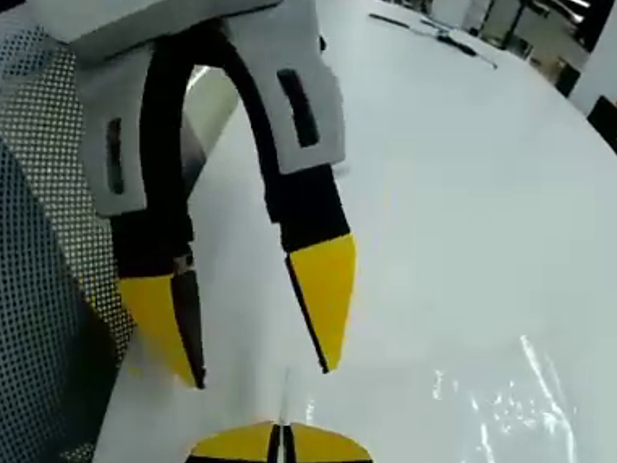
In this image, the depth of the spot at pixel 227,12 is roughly 92mm.
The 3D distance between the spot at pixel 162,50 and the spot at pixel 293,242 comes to 81mm.
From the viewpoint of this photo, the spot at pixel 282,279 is 205mm away.
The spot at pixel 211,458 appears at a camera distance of 75mm.
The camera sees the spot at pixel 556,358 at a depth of 213mm.
